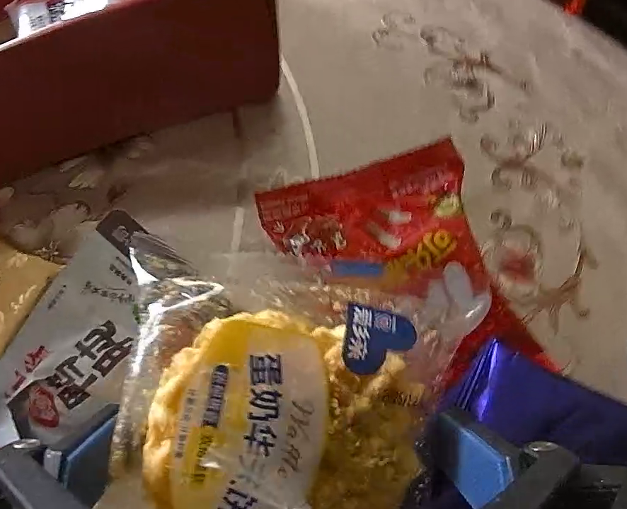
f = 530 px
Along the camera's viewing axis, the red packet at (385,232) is 16.5 cm out.
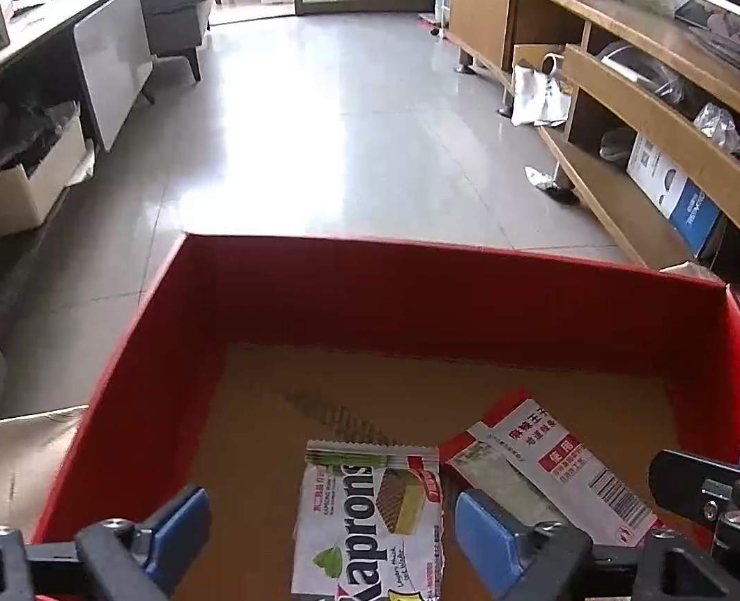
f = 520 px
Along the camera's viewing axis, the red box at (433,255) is 22.8 cm out.
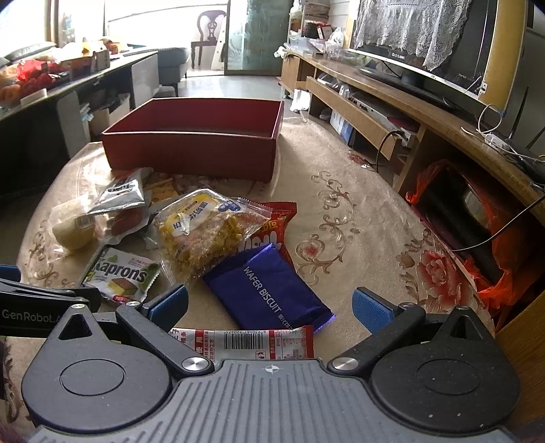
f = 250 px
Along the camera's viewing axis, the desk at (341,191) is 35.1 cm out.
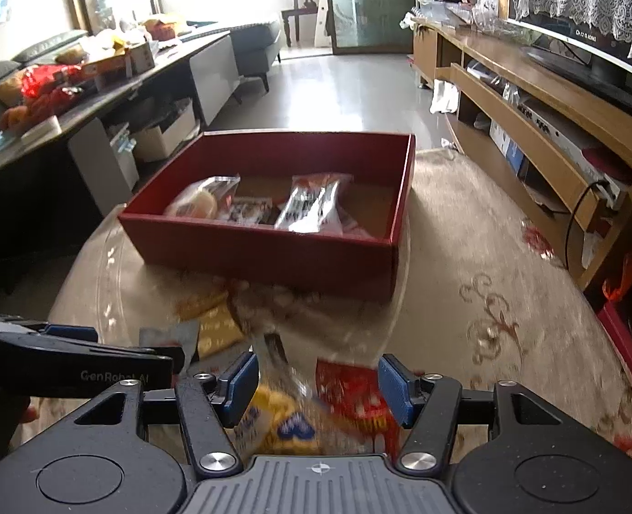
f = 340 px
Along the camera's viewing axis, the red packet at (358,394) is 20.5 cm out.
